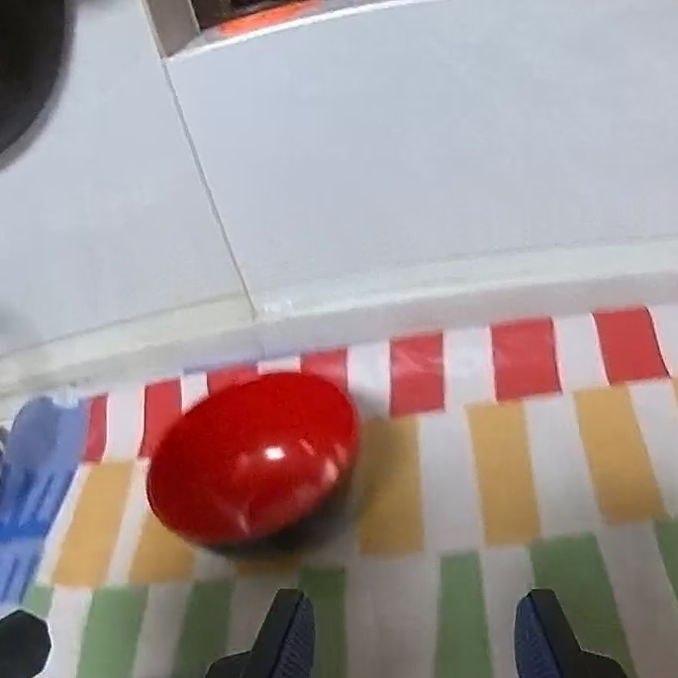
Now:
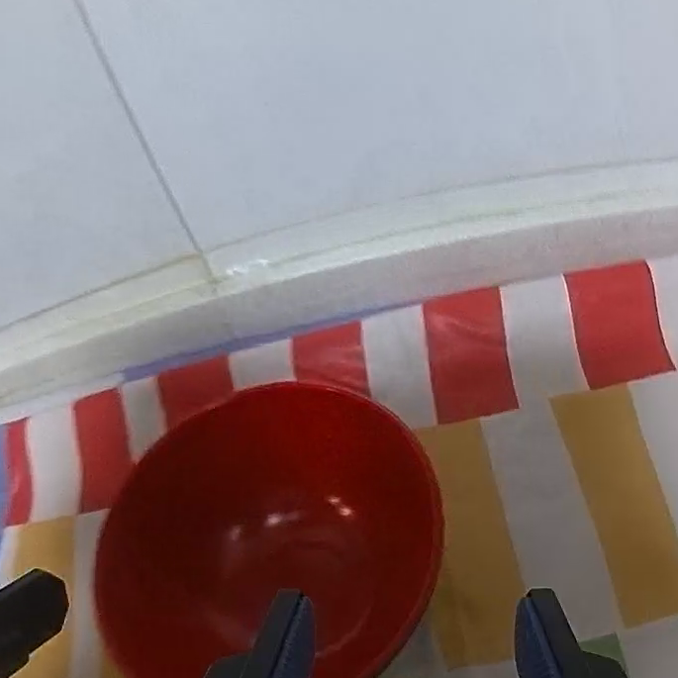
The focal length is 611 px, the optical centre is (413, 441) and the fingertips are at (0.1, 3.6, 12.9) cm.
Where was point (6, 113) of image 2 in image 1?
[124, 178]
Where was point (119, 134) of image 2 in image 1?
[199, 205]
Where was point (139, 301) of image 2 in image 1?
[199, 321]
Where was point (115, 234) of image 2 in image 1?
[187, 271]
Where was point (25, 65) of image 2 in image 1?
[141, 149]
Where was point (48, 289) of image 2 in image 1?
[133, 304]
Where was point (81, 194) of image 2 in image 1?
[169, 241]
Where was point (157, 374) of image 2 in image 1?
[207, 372]
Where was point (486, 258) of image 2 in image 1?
[438, 312]
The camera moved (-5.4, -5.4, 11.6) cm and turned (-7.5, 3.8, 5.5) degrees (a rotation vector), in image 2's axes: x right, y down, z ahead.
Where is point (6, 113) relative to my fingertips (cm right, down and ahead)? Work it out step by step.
Match in image 1: (124, 178)
Lens distortion: too large to triangulate
Estimated depth ≈ 18.9 cm
Right of the camera ≈ -17.4 cm
Down from the camera ≈ -14.0 cm
From the fingertips = (right, down, depth) − fingertips = (-17.4, -14.0, 18.9) − (0.1, 3.6, 12.9) = (-17.5, -17.6, 6.0) cm
Between the fingers? no
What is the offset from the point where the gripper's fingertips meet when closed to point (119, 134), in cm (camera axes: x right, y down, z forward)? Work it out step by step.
Match in image 1: (199, 205)
Lens distortion: too large to triangulate
Estimated depth ≈ 21.3 cm
Right of the camera ≈ -12.5 cm
Down from the camera ≈ -13.0 cm
From the fingertips = (right, down, depth) − fingertips = (-12.5, -13.0, 21.3) − (0.1, 3.6, 12.9) = (-12.6, -16.6, 8.4) cm
Between the fingers? no
